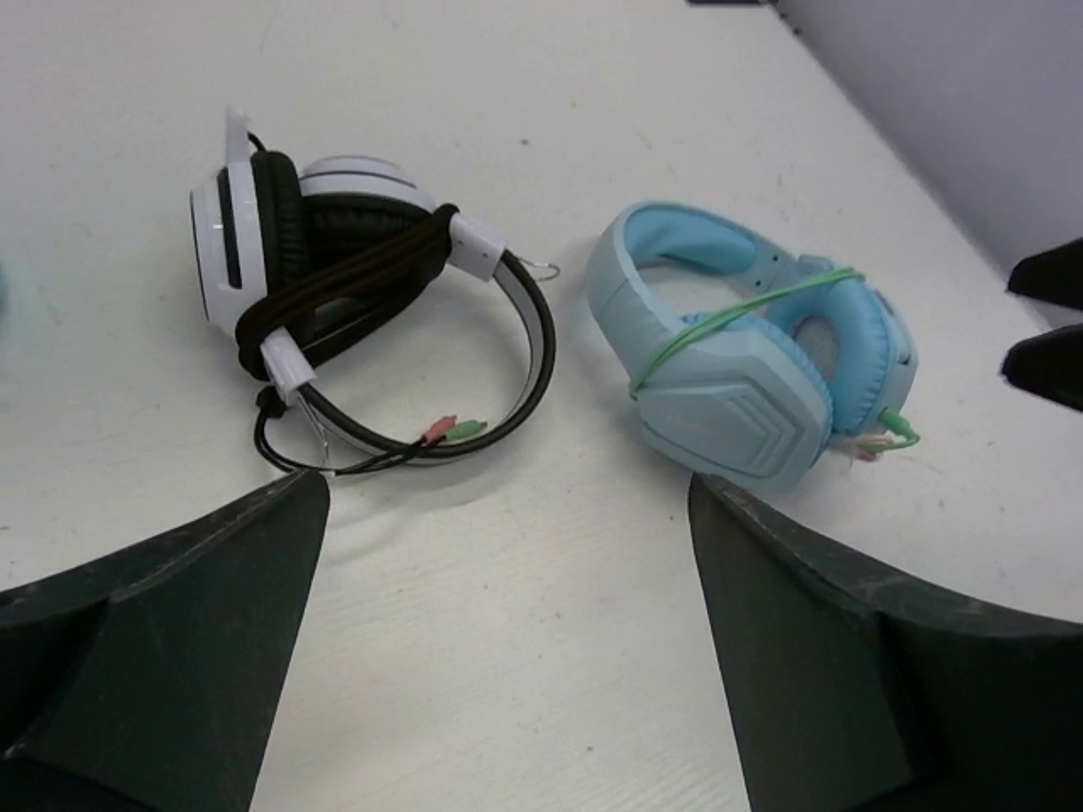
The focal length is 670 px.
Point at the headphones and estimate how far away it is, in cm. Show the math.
Location: (742, 393)
Edge pixels: (589, 297), (905, 421)
Size in pixels = sqrt((905 - 589)**2 + (421 - 297)**2) = 339 px
True size ~ 18.9 cm
Depth = focal length * true size / size in pixels = 670 * 18.9 / 339 = 37.4 cm
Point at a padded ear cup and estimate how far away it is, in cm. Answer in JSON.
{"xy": [750, 322], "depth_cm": 36.9}
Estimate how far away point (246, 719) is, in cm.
11.1
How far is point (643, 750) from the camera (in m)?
0.33
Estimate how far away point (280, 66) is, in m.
0.50
